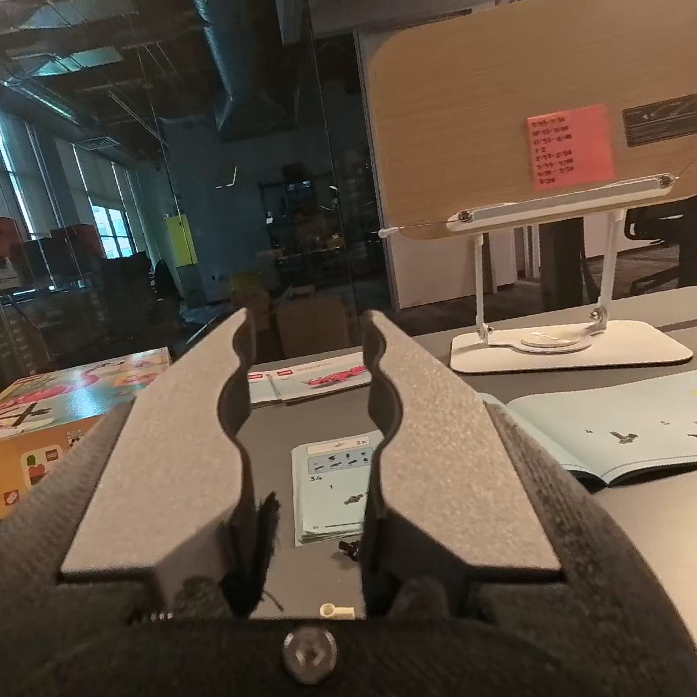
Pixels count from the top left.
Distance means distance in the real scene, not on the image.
Question: Checking: how far is point [254, 75] from point [322, 329]?
Answer: 125.3 inches.

Question: Is point [322, 329] further back in the scene than point [335, 85]? (yes/no)
Answer: No.

Question: How far into the scene is point [104, 476], counting from the camera?
Answer: 2.9 inches.

Question: How far from point [696, 75] is point [260, 694]?
Answer: 25.0 inches.

